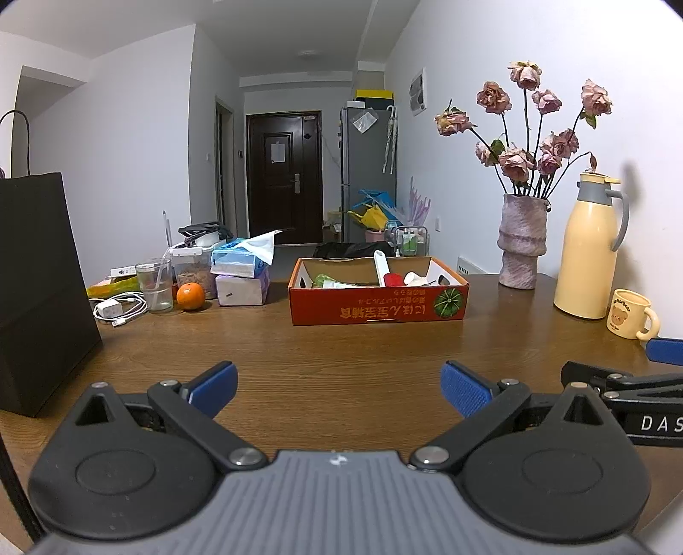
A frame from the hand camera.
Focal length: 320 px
Answer this for the image: the point at [188, 430] closer to the camera than the point at [236, 201]?
Answer:
Yes
Which is nearer to the camera, would you say: the point at [302, 247] or the point at [132, 74]?
Answer:
The point at [132, 74]
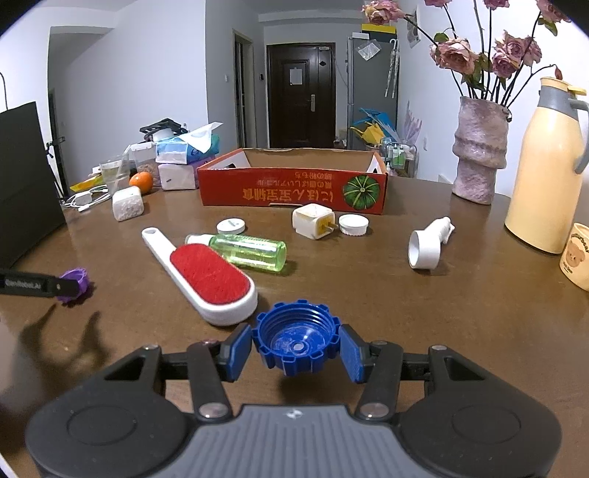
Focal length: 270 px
Answer this for the image: the point at [385, 87] closer to the camera than the point at [326, 61]?
Answer:
Yes
Which is nearer to the camera, would you say: the point at [357, 56] or the point at [316, 275]?
Answer:
The point at [316, 275]
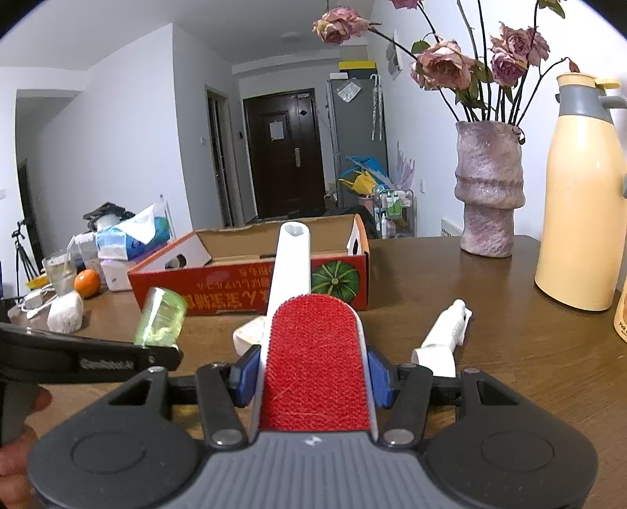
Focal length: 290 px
Answer this for the image: the point at [416, 132] closer to the camera than the point at [443, 76]?
Answer:
No
Which is nearer to the camera, would you say: the point at [508, 117] or the point at [228, 470]?
Answer:
The point at [228, 470]
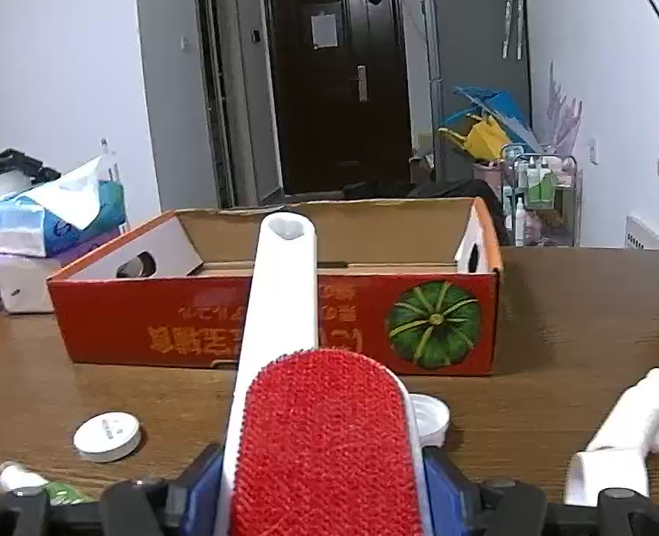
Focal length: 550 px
Answer this for the image: the point at [577, 263] closer to the camera than the point at [290, 227]?
Answer:
No
Which is nearer to the camera, would you say: the point at [203, 59] or the point at [43, 414]?
Answer:
The point at [43, 414]
